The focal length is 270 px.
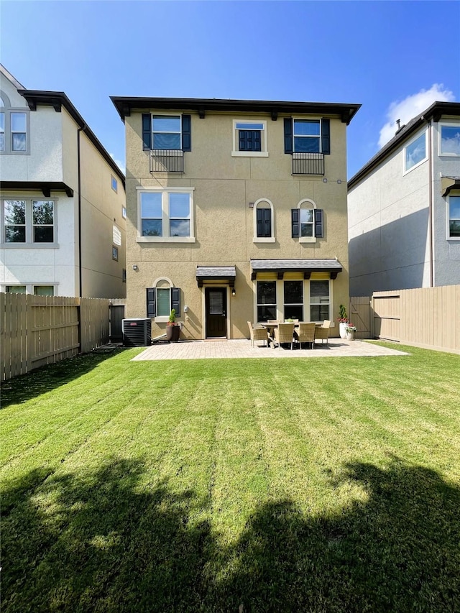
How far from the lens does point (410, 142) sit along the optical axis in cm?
1413

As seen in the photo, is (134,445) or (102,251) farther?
(102,251)

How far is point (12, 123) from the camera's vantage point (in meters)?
12.1

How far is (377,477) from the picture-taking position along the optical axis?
263 centimetres

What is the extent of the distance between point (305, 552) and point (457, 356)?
30.0 ft

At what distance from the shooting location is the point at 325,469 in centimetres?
275

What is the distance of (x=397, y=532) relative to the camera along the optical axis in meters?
2.01

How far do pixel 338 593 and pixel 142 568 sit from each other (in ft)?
3.92

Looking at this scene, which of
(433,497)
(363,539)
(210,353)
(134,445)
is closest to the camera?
(363,539)

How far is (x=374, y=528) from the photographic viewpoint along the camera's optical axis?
2.05m

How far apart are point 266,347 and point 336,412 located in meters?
6.28

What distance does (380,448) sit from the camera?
10.4 ft

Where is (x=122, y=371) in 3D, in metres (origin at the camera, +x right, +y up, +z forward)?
(-2.68, -1.63, 6.86)

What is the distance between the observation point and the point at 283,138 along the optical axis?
42.2ft

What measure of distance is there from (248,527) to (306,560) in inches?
17.7

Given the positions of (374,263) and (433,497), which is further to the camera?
(374,263)

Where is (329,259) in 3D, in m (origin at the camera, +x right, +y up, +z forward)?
(4.71, 2.24, 12.99)

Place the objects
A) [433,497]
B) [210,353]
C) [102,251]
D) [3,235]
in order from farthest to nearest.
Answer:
[102,251] → [3,235] → [210,353] → [433,497]

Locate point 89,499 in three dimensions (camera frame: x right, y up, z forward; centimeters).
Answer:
(-121, -166, 237)

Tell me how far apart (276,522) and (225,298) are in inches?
429

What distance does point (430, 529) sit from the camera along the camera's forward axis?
204 cm

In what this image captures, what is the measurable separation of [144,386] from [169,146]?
455 inches

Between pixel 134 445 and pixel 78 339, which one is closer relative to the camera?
pixel 134 445
